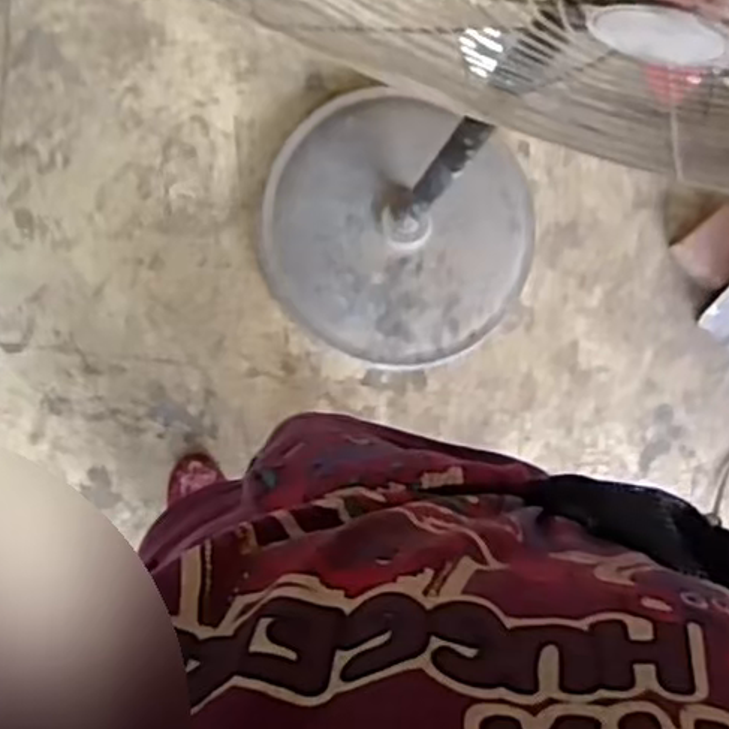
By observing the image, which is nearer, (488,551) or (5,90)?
(488,551)

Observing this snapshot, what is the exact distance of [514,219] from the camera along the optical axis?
57.56 inches

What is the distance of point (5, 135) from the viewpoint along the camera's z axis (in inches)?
54.32

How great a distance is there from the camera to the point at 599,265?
1.500 meters

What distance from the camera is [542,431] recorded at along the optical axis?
1474 mm

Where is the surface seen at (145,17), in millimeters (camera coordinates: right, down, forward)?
(-316, -498, 1421)

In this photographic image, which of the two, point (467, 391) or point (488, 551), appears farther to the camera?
point (467, 391)

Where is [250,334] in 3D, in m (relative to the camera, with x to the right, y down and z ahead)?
(-0.170, -0.042, 1.417)

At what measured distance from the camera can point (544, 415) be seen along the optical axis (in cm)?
147.6

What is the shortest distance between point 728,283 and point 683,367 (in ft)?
0.480

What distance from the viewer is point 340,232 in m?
1.404

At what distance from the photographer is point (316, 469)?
485mm

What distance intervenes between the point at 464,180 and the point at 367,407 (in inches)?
14.75

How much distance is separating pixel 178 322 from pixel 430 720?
3.967 feet

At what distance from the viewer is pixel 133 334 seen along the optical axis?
1.392m

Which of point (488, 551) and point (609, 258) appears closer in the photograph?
point (488, 551)

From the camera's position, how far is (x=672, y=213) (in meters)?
1.551

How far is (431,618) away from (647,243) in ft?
4.359

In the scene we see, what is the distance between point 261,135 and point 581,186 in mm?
502

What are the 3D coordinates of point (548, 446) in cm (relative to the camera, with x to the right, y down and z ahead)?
(29.1, 13.1, 147.1)

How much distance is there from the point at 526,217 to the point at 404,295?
23.4 cm
